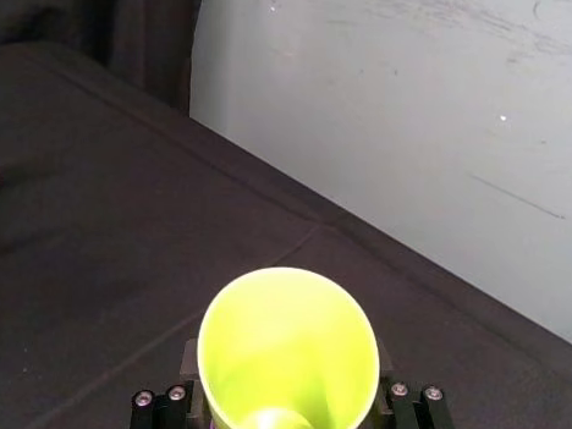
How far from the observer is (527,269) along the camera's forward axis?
65.0cm

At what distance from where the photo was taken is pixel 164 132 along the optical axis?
0.551m

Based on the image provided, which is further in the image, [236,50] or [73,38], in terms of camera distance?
[236,50]

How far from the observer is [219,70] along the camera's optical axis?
916 millimetres

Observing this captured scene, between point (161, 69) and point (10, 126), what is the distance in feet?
1.075

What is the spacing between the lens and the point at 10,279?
0.350 meters

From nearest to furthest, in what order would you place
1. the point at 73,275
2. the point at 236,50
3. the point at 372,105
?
1. the point at 73,275
2. the point at 372,105
3. the point at 236,50

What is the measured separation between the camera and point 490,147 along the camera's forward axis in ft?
2.040

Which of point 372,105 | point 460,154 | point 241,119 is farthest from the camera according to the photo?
point 241,119

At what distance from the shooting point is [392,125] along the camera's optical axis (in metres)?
0.706

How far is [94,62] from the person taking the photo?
68.3cm

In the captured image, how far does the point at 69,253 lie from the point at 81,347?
0.095 meters

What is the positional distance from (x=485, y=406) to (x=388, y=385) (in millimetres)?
201

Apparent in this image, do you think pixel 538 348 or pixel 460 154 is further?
pixel 460 154

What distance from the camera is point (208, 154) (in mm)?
526

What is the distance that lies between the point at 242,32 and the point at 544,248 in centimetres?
58.2

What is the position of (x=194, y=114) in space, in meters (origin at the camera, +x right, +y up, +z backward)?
(-0.197, 0.216, -1.021)

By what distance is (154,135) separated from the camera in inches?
21.39

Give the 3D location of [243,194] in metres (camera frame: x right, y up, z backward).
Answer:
(-0.042, 0.019, -0.474)

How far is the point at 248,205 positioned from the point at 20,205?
209 millimetres

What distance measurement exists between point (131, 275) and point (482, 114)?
1.546 ft

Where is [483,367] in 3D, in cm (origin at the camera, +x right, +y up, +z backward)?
(13.8, -10.7, -34.9)

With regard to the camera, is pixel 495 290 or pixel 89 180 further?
pixel 495 290
